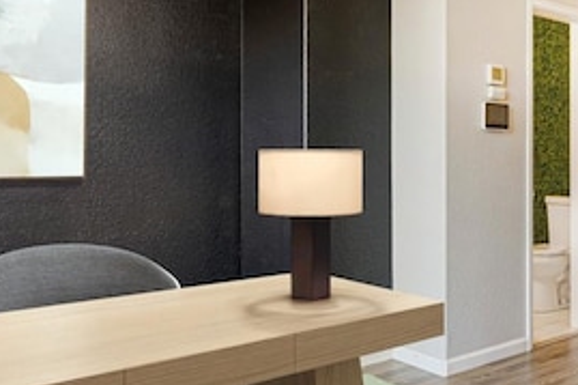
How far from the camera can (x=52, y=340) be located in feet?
5.47

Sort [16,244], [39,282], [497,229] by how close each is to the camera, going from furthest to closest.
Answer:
[497,229] > [16,244] > [39,282]

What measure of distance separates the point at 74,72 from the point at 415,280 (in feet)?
6.63

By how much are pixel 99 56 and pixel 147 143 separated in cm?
47

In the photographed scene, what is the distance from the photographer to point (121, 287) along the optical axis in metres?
2.54

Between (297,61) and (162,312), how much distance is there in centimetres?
178

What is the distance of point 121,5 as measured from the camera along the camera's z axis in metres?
3.30

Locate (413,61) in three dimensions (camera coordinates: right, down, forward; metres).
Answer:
(0.69, -0.72, 3.61)

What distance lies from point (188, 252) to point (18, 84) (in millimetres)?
1148

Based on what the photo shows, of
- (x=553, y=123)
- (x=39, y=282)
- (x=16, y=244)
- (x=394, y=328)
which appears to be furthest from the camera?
(x=553, y=123)

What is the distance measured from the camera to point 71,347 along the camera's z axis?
5.27 feet

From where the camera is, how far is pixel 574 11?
4.03 m

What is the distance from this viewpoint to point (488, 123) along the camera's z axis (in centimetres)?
359

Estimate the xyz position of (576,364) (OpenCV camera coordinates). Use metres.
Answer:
(1.58, 0.94, 3.63)

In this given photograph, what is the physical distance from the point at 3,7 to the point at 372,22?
1823mm

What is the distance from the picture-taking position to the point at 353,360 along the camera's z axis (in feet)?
6.47

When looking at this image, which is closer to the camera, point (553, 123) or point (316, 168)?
point (316, 168)

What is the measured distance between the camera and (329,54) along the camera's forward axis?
3.43 meters

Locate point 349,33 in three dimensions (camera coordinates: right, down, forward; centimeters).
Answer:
(33, -85, 353)

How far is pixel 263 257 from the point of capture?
3.56 m

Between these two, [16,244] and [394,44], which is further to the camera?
[394,44]

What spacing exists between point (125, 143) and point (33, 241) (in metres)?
0.61
